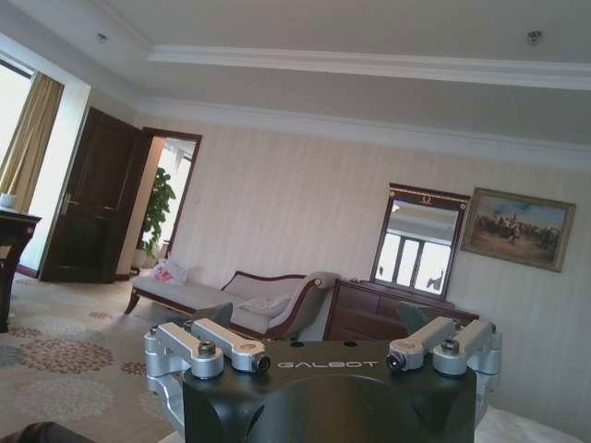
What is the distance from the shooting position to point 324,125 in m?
3.993

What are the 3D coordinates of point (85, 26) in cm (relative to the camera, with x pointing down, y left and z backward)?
(-175.9, 186.2, -320.2)

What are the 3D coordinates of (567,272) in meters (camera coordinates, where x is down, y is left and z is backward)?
(0.419, -2.371, -3.145)

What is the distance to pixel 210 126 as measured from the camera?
4.429m

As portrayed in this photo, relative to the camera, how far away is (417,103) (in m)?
3.186

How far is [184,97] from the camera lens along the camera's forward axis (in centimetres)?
443.4

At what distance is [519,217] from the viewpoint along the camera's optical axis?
130.23 inches

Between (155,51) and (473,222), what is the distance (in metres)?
3.462

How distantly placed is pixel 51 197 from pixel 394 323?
383.7 cm

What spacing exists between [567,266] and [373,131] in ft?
7.110

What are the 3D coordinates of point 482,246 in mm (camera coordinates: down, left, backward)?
(204, -1732, -3362)

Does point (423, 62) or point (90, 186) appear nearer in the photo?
point (423, 62)

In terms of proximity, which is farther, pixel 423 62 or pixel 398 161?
pixel 398 161

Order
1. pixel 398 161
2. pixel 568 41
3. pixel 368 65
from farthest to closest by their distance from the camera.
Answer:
1. pixel 398 161
2. pixel 368 65
3. pixel 568 41

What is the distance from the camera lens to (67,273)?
13.665ft

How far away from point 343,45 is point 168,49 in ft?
5.738

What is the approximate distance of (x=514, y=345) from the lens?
10.410 ft

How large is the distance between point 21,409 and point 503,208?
3.780 metres

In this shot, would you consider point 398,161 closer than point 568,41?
No

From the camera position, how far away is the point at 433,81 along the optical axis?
2.767 meters

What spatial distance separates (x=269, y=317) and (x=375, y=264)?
3.794 feet

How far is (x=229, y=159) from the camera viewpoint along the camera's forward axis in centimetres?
429.2

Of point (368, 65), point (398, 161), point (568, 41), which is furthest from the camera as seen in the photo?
point (398, 161)
